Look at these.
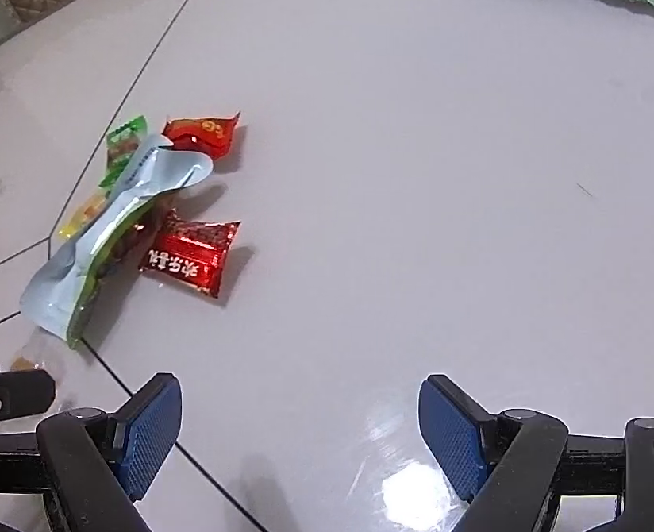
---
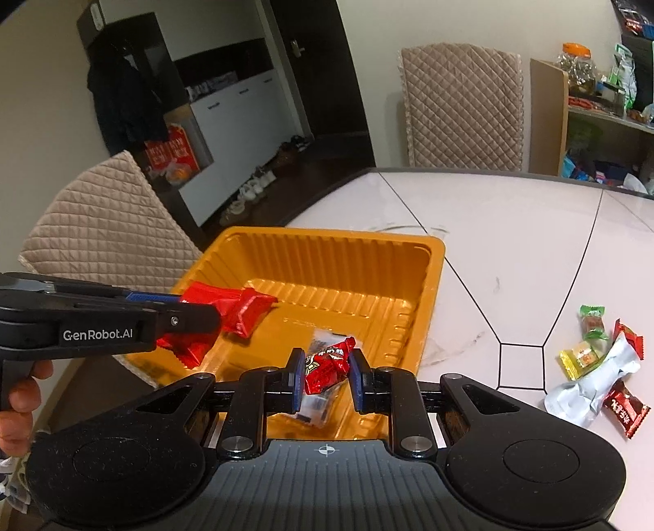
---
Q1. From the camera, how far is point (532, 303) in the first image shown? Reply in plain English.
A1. 212 mm from the camera.

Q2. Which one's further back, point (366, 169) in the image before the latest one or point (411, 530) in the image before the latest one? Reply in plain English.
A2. I think point (366, 169) in the image before the latest one.

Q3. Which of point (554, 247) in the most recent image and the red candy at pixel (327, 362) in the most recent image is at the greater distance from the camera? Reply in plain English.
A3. I'd go with point (554, 247) in the most recent image.

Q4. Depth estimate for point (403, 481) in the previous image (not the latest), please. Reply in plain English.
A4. Roughly 191 mm.

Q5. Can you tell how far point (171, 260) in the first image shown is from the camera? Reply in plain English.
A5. That's 258 mm.

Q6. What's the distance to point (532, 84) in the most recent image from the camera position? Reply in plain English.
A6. 797 mm or so.

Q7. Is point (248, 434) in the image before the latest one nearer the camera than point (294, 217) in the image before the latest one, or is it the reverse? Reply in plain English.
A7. The closer one is point (248, 434) in the image before the latest one.

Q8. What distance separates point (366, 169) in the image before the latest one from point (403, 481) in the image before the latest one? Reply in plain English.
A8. Somewhere around 144 mm.

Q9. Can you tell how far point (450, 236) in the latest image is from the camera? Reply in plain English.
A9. About 369 mm from the camera.

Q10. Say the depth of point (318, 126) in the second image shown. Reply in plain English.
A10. About 2915 mm.

